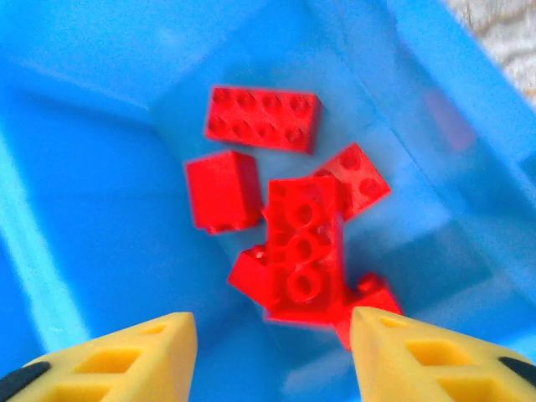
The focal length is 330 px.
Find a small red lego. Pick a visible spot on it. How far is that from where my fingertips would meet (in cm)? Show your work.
Where the fingertips would meet: pixel (272, 325), depth: about 9.3 cm
Small red lego: pixel (365, 188), depth: about 16.5 cm
Ahead = object depth - fingertip depth = 16.5 - 9.3 = 7.2 cm
Right of the fingertips: about 4.8 cm
Down from the fingertips: about -4.2 cm
Straight-line distance = sqrt(ahead^2 + right^2 + down^2) = sqrt(7.2^2 + 4.8^2 + (-4.2)^2) = 9.6 cm
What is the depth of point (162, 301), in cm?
14.7
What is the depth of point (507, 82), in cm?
6.9
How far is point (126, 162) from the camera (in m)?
0.181
